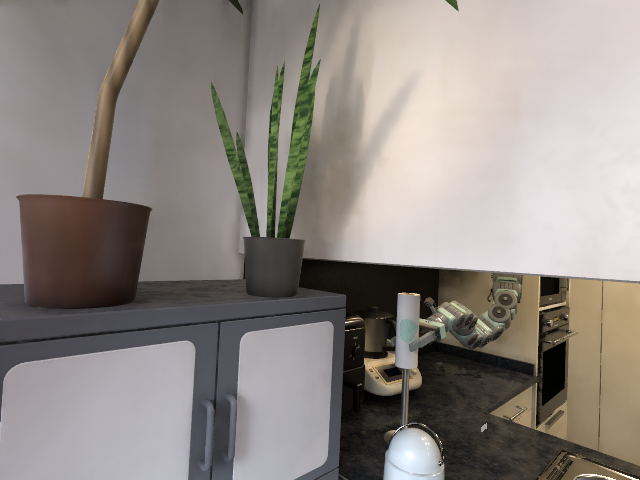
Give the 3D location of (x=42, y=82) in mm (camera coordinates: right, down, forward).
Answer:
(-728, -413, 962)

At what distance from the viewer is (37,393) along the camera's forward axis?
0.501 metres

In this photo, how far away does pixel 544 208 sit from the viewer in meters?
0.638

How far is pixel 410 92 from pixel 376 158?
168 mm

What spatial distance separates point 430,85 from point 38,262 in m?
0.813

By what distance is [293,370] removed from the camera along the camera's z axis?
809mm

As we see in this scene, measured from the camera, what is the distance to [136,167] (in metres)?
1.122

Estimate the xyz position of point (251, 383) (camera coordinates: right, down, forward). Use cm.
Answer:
(-13.7, 28.8, 73.5)

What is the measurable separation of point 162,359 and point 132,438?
0.125 meters

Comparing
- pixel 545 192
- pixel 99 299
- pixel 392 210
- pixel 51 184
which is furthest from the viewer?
pixel 51 184

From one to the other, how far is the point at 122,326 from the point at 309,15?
104.5 cm

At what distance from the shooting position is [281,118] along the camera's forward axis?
3.996 feet

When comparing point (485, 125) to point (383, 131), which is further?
point (383, 131)

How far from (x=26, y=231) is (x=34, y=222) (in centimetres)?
2.5

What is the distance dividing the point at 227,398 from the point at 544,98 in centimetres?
79.0

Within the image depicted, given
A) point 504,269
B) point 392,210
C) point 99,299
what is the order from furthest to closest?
point 392,210
point 504,269
point 99,299

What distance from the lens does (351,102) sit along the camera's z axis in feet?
3.244

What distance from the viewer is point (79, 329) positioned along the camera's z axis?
1.757ft

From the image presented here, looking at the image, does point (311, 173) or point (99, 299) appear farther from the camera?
point (311, 173)

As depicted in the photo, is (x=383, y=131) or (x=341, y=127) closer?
(x=383, y=131)

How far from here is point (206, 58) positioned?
1.273m

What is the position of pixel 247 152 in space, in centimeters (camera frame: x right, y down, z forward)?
(-26.9, -32.5, 136.2)

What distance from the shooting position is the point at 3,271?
0.913m
